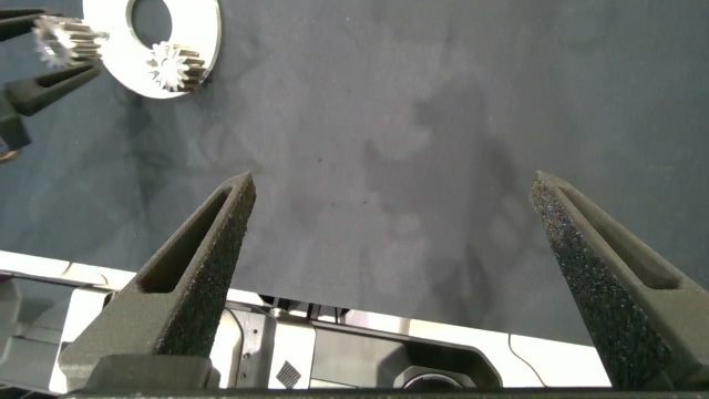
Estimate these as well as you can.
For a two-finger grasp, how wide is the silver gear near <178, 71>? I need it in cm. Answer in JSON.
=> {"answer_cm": 4.5}
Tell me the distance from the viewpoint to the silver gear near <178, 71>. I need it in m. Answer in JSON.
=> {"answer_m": 0.305}
